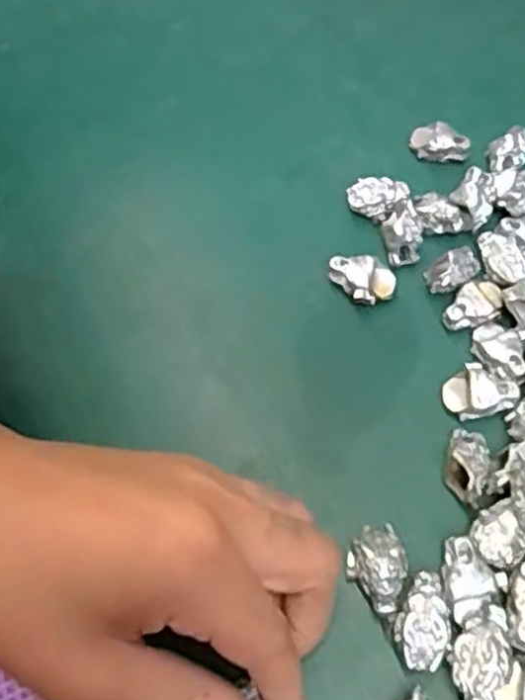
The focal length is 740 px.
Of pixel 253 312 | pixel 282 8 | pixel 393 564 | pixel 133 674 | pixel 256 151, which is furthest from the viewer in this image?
pixel 282 8

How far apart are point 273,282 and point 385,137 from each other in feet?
0.291

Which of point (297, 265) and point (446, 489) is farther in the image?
point (297, 265)

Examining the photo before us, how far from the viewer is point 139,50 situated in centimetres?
35.5

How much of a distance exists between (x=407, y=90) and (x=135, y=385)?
185 mm

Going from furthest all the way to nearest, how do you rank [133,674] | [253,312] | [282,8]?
[282,8] > [253,312] > [133,674]

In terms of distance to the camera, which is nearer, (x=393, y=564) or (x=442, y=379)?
(x=393, y=564)

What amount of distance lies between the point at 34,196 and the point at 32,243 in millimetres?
23

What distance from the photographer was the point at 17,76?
349mm

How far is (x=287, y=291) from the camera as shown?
0.970ft

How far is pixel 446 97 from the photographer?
33.0 centimetres

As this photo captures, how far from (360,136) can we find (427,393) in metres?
0.127

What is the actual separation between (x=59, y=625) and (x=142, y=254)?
15.4 cm

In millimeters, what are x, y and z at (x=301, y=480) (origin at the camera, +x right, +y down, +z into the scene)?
(14, 42, 261)

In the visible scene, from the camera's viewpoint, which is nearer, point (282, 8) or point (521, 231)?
point (521, 231)

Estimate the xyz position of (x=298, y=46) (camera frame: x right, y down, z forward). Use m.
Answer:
(0.017, -0.151, 0.349)

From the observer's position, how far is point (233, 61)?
34.7 cm

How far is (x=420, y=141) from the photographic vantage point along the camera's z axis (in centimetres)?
30.9

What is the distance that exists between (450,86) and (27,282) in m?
0.209

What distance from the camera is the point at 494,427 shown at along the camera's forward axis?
262mm

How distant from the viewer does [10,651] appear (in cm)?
19.9

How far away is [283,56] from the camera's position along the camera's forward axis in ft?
1.139

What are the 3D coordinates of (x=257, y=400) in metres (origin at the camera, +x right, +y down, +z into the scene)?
(-0.001, 0.017, 0.279)
